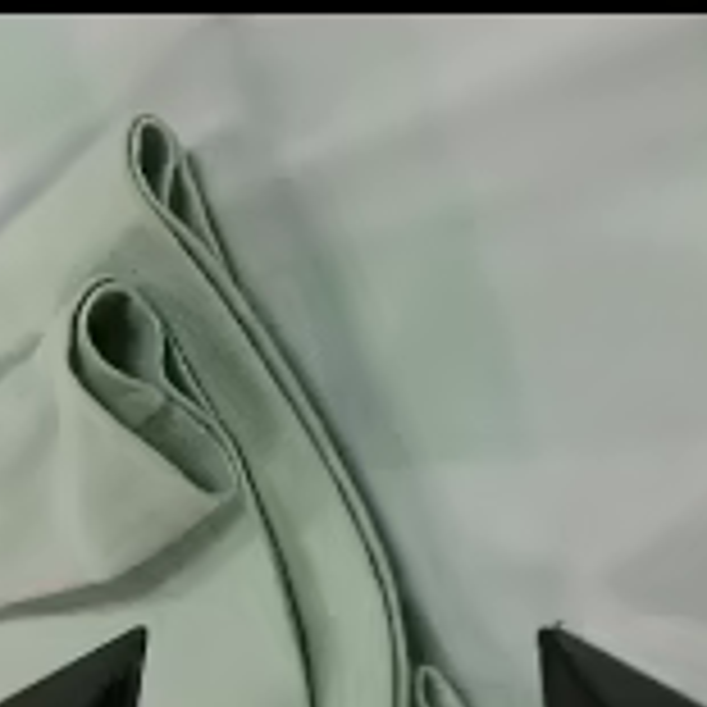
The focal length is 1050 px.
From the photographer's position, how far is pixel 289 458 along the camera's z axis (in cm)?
20.5

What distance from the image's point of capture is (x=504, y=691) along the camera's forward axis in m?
0.190

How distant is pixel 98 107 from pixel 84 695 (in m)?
0.118

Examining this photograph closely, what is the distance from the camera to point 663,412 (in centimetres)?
15.5

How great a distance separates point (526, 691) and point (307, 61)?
11.7 cm

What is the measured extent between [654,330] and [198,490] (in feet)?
0.331

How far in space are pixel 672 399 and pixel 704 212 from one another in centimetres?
2.7

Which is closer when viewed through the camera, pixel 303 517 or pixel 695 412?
pixel 695 412

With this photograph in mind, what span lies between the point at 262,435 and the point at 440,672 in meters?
0.058

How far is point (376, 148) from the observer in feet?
0.574

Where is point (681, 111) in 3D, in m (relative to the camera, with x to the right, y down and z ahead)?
(0.043, -0.032, 0.143)

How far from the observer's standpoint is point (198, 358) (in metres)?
0.208

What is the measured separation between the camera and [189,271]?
7.87 inches

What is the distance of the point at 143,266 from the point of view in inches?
8.16

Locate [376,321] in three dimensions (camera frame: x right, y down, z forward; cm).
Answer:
(0.4, -0.6, 18.5)

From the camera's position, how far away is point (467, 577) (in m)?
0.186

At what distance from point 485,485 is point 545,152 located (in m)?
0.056

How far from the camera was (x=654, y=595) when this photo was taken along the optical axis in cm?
16.2

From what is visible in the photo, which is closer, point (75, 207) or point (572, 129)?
point (572, 129)

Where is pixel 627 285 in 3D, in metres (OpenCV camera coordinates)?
(0.040, -0.010, 0.153)
